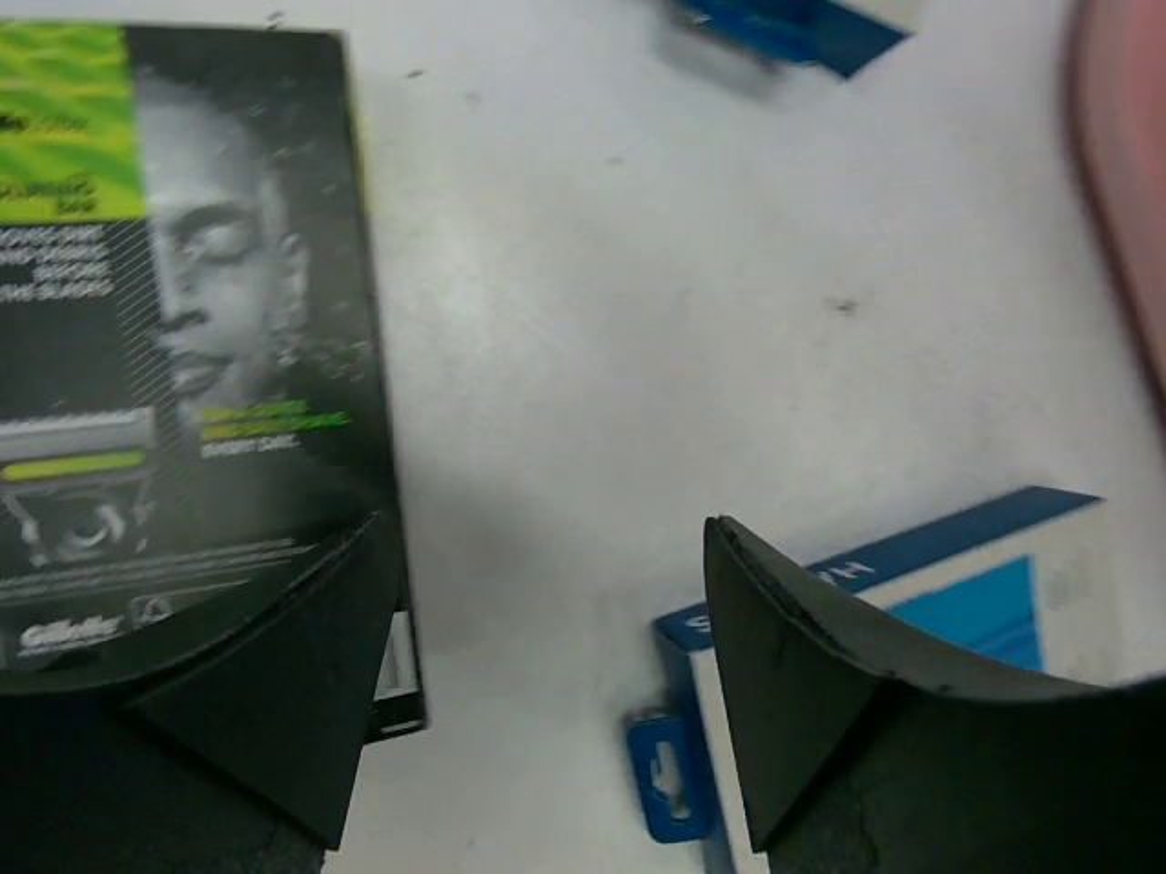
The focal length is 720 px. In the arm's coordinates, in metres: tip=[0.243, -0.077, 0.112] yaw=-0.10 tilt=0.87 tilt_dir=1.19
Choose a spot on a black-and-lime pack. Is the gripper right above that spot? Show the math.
Black-and-lime pack: at (183, 328)
Spot straight below the gripper: (478, 478)
Gap right in the picture ≈ -0.078 m
Gap up in the picture ≈ 0.042 m
Picture right, in the arm's axes = (cos(yaw), sin(yaw)) = (cos(-0.10), sin(-0.10)) = (0.995, -0.100)
Picture up, in the arm's axes = (-sin(yaw), cos(yaw)) = (0.100, 0.995)
Move = gap right × picture right + gap up × picture up = -0.078 × (0.995, -0.100) + 0.042 × (0.100, 0.995) = (-0.073, 0.050) m
Goal = tip + move = (0.243, -0.077) + (-0.073, 0.050) = (0.170, -0.027) m
Length of the move = √((-0.073)² + 0.050²) = 0.088 m
Lined up (within 0.02 m)? 0.088 ≥ 0.02, so no
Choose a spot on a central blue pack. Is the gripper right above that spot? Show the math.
Central blue pack: at (966, 599)
Spot straight below the gripper: (478, 478)
Gap right in the picture ≈ 0.179 m
Gap up in the picture ≈ -0.046 m
Picture right, in the arm's axes = (cos(yaw), sin(yaw)) = (cos(-0.10), sin(-0.10)) = (0.995, -0.100)
Picture up, in the arm's axes = (-sin(yaw), cos(yaw)) = (0.100, 0.995)
Move = gap right × picture right + gap up × picture up = 0.179 × (0.995, -0.100) + (-0.046) × (0.100, 0.995) = (0.174, -0.064) m
Goal = tip + move = (0.243, -0.077) + (0.174, -0.064) = (0.417, -0.141) m
Length of the move = √(0.174² + (-0.064)²) = 0.185 m
Lined up (within 0.02 m)? 0.185 ≥ 0.02, so no
